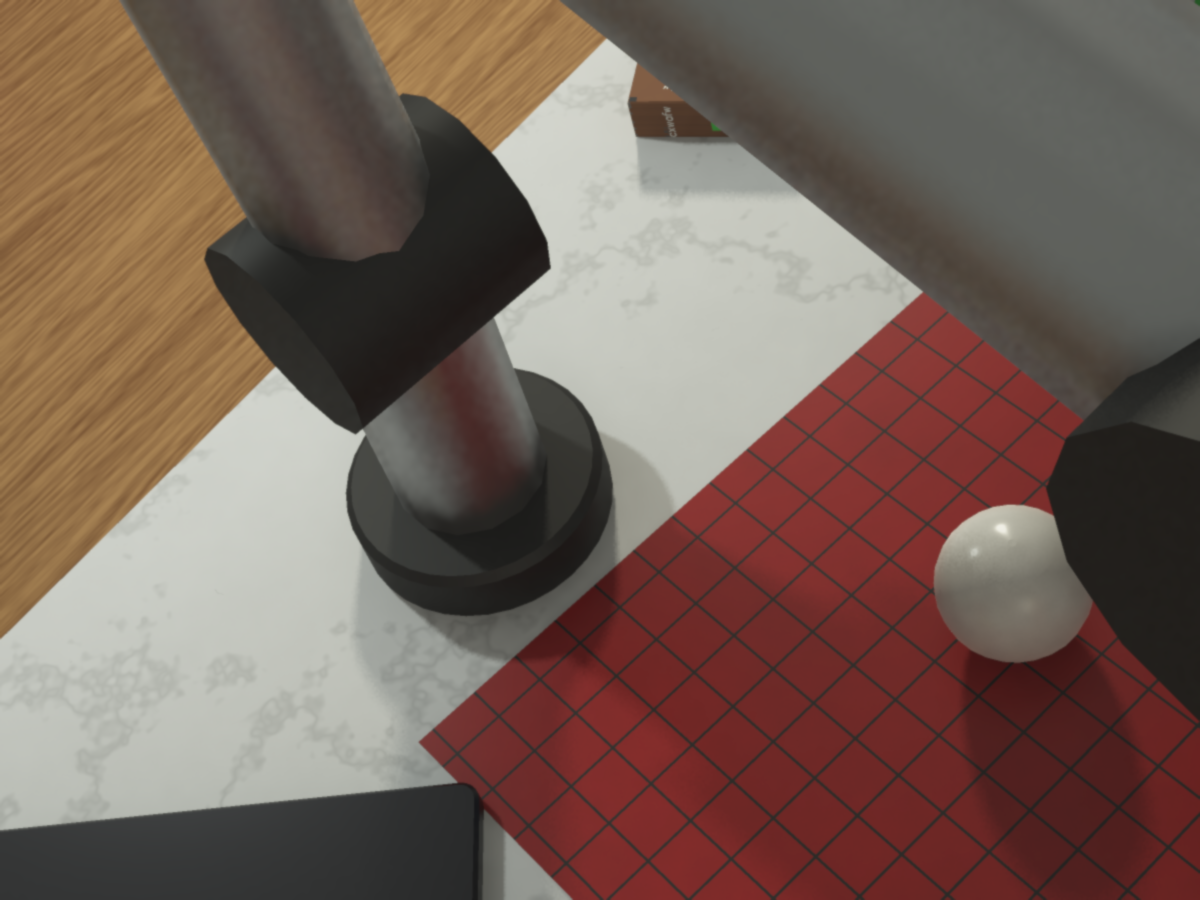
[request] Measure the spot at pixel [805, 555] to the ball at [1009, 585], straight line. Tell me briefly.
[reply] About 12.5 centimetres apart.
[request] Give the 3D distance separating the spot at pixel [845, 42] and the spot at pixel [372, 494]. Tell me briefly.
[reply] Approximately 59.4 centimetres.
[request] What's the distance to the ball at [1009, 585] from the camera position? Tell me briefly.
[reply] Looks like 79.2 centimetres.
